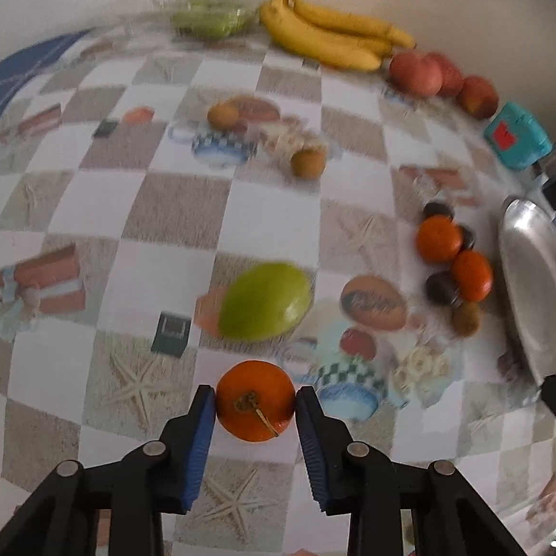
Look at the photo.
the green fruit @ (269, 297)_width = 47 millimetres
